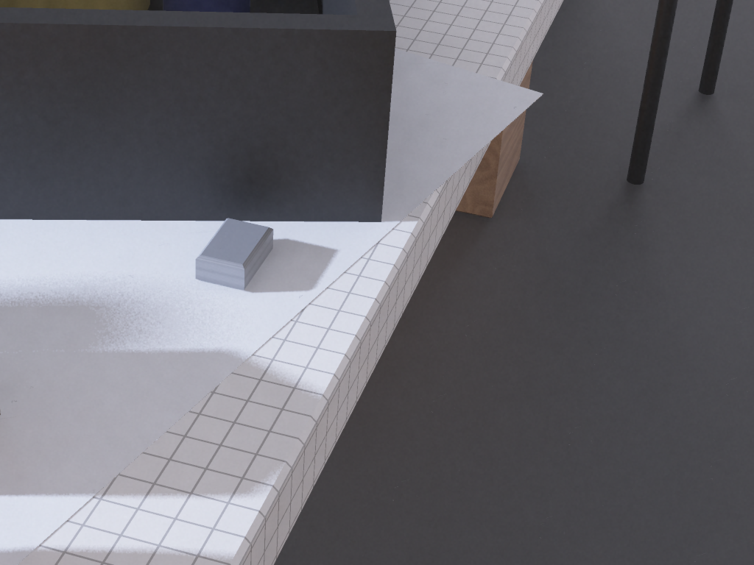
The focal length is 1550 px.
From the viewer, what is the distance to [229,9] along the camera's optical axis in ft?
2.199

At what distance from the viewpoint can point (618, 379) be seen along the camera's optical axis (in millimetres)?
2058

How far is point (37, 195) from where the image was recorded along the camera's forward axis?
0.539 metres

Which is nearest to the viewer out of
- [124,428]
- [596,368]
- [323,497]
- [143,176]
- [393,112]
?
[124,428]

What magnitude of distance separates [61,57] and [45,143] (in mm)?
33

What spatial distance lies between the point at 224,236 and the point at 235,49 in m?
0.063

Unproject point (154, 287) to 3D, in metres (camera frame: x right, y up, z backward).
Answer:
(-0.074, -0.002, -0.515)

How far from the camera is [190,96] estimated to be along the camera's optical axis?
0.523 meters

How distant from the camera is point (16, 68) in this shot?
511 mm

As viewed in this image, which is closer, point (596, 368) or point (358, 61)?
point (358, 61)

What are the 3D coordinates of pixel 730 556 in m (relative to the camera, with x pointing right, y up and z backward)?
(0.407, -0.316, -1.790)

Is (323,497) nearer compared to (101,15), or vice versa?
(101,15)

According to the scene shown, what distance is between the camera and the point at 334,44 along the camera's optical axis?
0.517 metres

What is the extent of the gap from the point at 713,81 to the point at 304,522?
1.348 metres

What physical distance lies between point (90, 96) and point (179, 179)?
43 mm

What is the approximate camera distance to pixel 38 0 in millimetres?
642

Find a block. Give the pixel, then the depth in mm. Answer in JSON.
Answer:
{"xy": [234, 254], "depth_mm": 515}

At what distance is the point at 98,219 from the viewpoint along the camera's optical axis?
547mm
